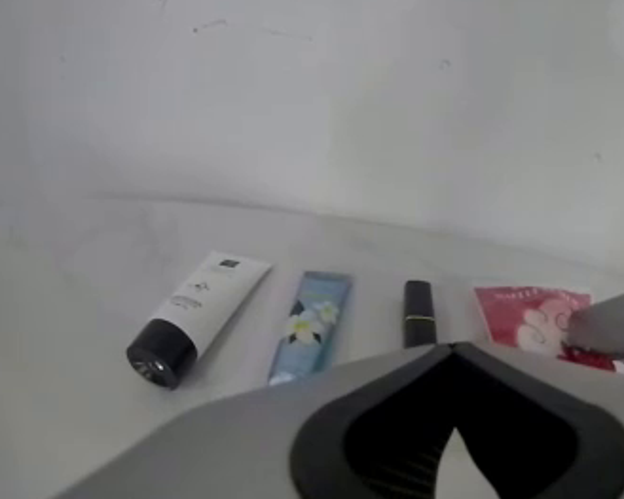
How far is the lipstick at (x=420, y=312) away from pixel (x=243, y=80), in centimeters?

roughly 26.5 centimeters

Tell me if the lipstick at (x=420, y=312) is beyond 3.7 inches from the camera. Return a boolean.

True

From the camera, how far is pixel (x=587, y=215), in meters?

It's roughly 0.206 meters from the lens.

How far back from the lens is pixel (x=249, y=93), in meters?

0.274 meters.

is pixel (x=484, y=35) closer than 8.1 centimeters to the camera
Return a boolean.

False

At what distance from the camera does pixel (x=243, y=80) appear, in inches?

10.6 inches.

